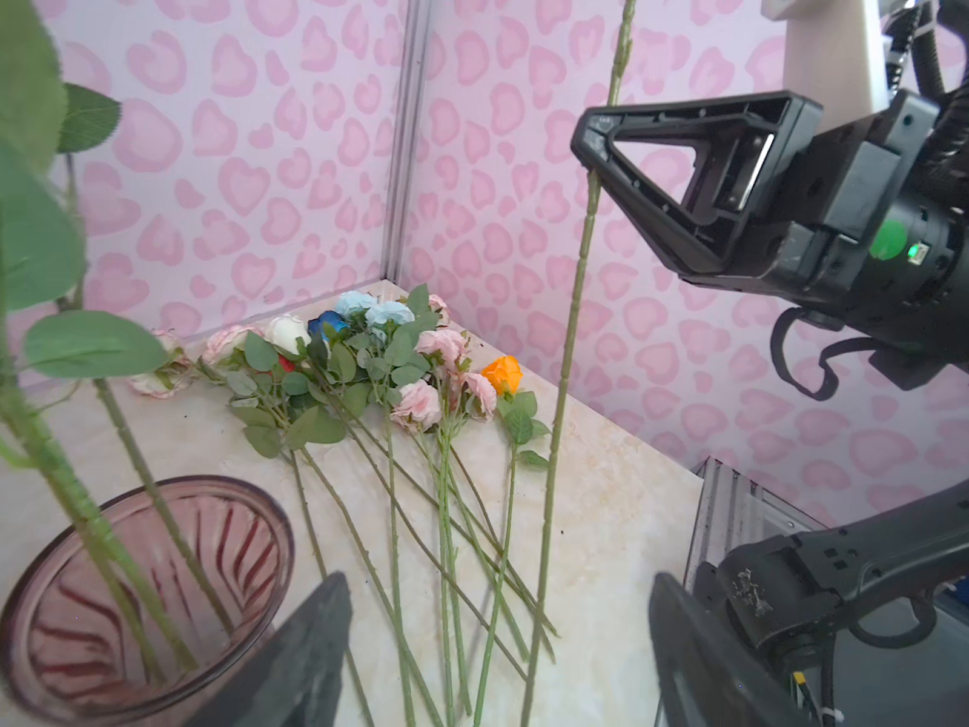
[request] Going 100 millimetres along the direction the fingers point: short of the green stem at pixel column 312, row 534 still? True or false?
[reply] True.
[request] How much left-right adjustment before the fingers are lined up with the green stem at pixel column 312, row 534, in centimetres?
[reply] The left-right offset of the green stem at pixel column 312, row 534 with respect to the end effector is 18.5 centimetres to the left.
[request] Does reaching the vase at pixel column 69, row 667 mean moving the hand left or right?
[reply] The side of the gripper that the vase at pixel column 69, row 667 is on is the left.
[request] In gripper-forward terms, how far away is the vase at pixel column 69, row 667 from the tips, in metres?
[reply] The axial distance from the jaws to the vase at pixel column 69, row 667 is 0.028 metres.
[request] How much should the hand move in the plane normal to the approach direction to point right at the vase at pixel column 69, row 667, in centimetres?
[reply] Aligning the claw with the vase at pixel column 69, row 667 in the gripper's frame takes 15.8 centimetres to the left and 7.6 centimetres down.
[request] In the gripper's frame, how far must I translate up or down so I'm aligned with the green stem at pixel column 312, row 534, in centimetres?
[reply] For the arm to point straight at the green stem at pixel column 312, row 534, its up/down shift in the tool frame is 24.5 centimetres down.
